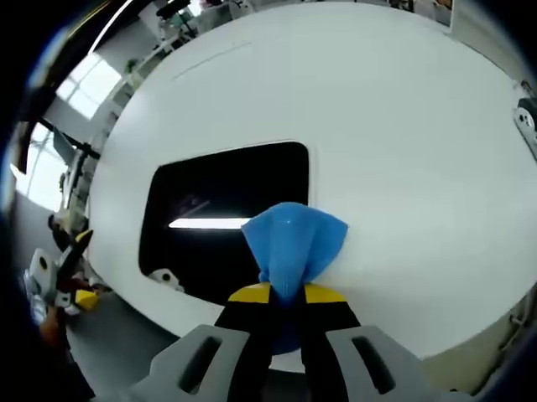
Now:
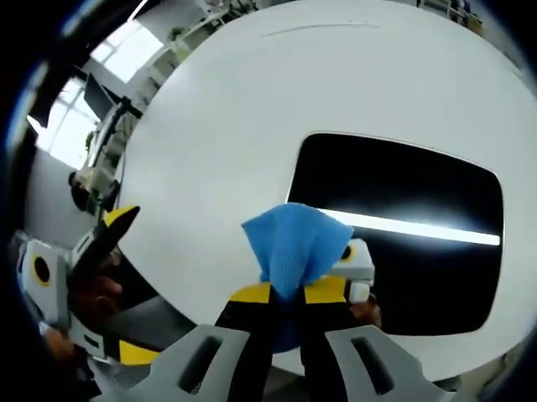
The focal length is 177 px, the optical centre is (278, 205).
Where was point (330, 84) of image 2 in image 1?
[180, 124]
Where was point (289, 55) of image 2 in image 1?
[172, 101]
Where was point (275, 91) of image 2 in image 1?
[155, 139]
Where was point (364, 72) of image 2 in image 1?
[204, 102]
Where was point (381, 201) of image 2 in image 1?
[177, 202]
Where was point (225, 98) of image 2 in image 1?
[135, 147]
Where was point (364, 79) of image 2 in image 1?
[201, 109]
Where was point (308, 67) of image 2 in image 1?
[176, 111]
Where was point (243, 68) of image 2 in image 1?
[149, 118]
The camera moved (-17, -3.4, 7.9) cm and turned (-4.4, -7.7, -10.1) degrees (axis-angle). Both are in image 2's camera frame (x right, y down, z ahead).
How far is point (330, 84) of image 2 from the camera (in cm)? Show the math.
Match in image 1: (180, 124)
Lens distortion: too large to triangulate
Depth ≈ 17.3 cm
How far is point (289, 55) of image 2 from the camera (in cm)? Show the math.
Match in image 1: (172, 101)
Lens distortion: too large to triangulate
Depth ≈ 22.1 cm
